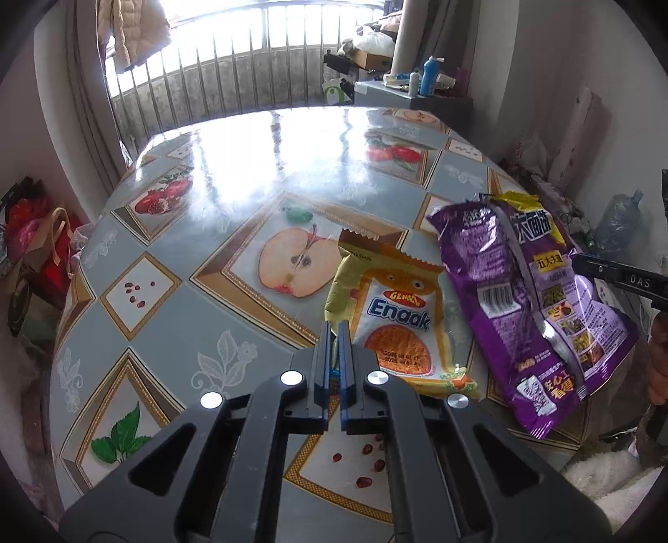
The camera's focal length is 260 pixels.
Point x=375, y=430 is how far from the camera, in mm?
Close to 67 millimetres.

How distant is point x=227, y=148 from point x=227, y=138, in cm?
Around 4.3 centimetres, point to point.

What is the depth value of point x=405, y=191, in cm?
I'd say 24.5 centimetres.

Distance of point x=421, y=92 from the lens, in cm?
86.5 centimetres or so.

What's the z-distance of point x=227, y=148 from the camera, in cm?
31.7 centimetres, roughly.

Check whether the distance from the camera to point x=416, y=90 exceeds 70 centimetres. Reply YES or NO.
YES

